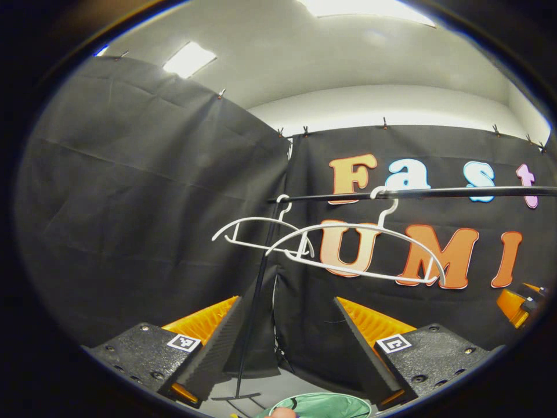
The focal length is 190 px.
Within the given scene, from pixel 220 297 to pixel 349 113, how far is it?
214.6 cm

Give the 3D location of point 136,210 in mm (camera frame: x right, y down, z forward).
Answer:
(-549, 3, 562)

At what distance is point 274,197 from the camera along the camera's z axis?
3.771 ft

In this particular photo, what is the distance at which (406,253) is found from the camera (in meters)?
0.619

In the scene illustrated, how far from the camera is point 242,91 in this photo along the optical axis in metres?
2.252

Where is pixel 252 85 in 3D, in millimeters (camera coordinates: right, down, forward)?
(-415, -2009, 2080)

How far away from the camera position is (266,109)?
257.7 centimetres

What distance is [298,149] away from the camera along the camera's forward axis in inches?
49.01

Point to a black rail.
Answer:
(442, 192)

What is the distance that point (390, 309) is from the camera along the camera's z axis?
57.7 cm

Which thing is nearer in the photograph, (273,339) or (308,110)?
(273,339)

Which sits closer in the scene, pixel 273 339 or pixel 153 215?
pixel 153 215

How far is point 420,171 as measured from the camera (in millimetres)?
663

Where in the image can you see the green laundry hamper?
[326,403]

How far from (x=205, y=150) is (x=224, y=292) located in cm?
79.6

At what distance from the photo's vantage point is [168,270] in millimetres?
630

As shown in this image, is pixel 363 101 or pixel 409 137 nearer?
pixel 409 137

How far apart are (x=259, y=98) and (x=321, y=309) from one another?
3037 mm

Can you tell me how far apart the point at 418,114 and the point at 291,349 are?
7.822 feet
